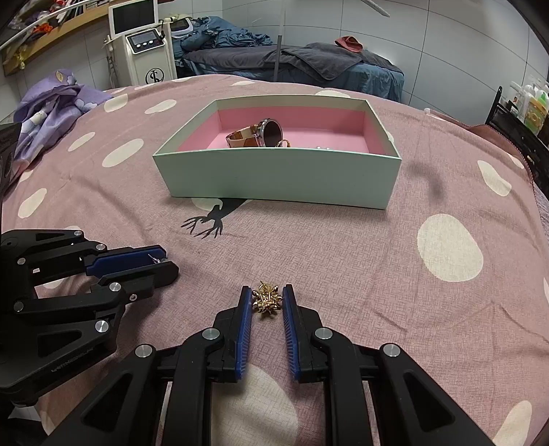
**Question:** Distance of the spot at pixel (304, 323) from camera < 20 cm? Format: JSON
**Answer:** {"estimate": true}

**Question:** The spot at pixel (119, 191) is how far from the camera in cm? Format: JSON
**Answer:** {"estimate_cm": 19.8}

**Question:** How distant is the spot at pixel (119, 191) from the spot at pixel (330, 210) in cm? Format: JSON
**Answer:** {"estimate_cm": 21.5}

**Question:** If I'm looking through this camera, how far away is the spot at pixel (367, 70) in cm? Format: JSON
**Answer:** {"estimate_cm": 66.8}

